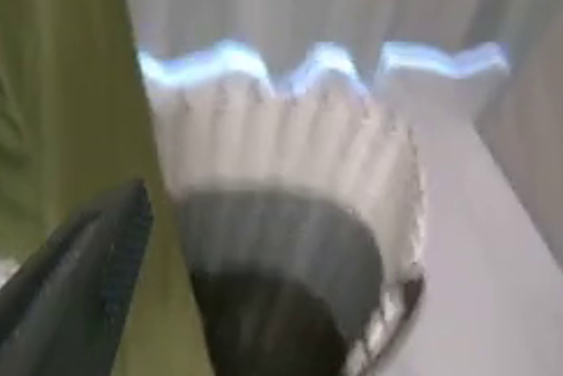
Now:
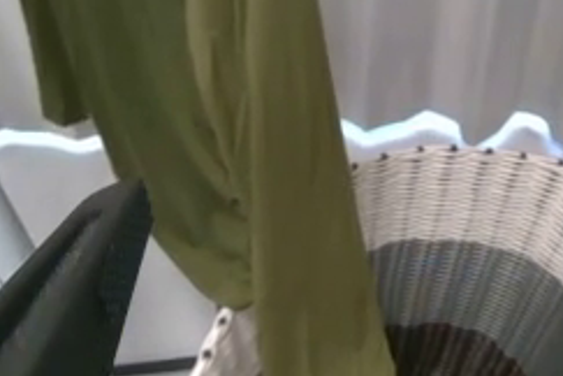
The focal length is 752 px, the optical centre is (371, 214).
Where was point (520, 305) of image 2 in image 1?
[325, 247]
